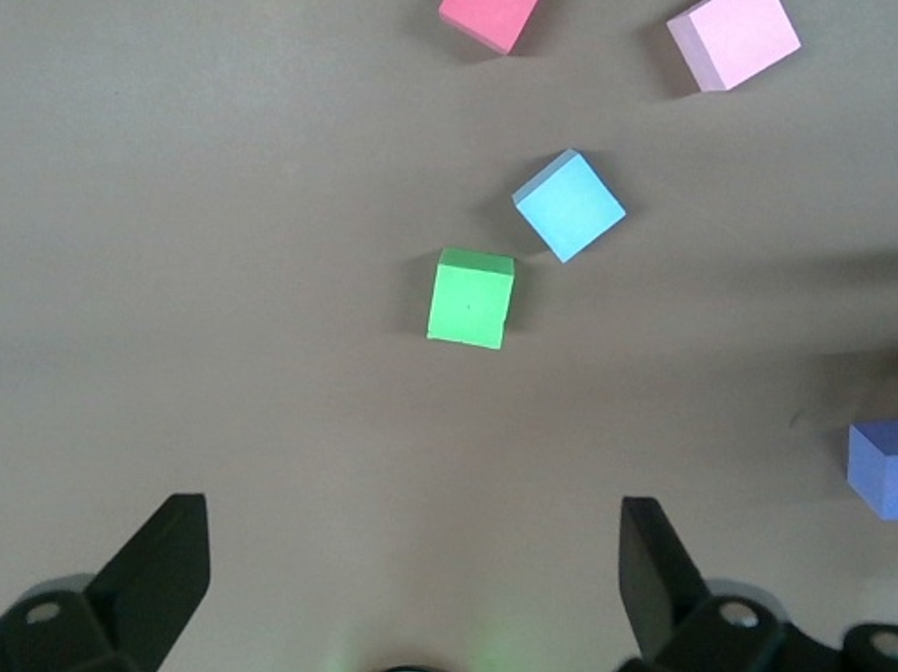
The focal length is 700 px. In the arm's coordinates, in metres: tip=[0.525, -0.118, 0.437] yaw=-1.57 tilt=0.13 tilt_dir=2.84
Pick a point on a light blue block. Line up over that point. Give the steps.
Light blue block: pixel (566, 201)
Going straight down, the gripper lands at: (465, 237)
Error right in the image ~ 0.078 m
Error up in the image ~ 0.036 m
Image right, in the arm's axes = (cos(yaw), sin(yaw)) = (cos(-1.57), sin(-1.57)) = (0.001, -1.000)
Image up, in the arm's axes = (-sin(yaw), cos(yaw)) = (1.000, 0.001)
Move = error right * image right + error up * image up = 0.078 * (0.001, -1.000) + 0.036 * (1.000, 0.001) = (0.036, -0.078) m
New position = tip + move = (0.525, -0.118) + (0.036, -0.078) = (0.561, -0.196) m
Length of the move = sqrt(0.036**2 + (-0.078)**2) = 0.086 m
Already lined up (within 0.02 m)? 0.086 >= 0.02, so no
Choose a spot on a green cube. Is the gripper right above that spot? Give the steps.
Green cube: pixel (474, 282)
Going straight down, the gripper lands at: (465, 237)
Error right in the image ~ 0.008 m
Error up in the image ~ -0.026 m
Image right, in the arm's axes = (cos(yaw), sin(yaw)) = (cos(-1.57), sin(-1.57)) = (0.001, -1.000)
Image up, in the arm's axes = (-sin(yaw), cos(yaw)) = (1.000, 0.001)
Move = error right * image right + error up * image up = 0.008 * (0.001, -1.000) + (-0.026) * (1.000, 0.001) = (-0.026, -0.008) m
New position = tip + move = (0.525, -0.118) + (-0.026, -0.008) = (0.499, -0.126) m
Length of the move = sqrt((-0.026)**2 + (-0.008)**2) = 0.027 m
Lined up (within 0.02 m)? 0.027 >= 0.02, so no
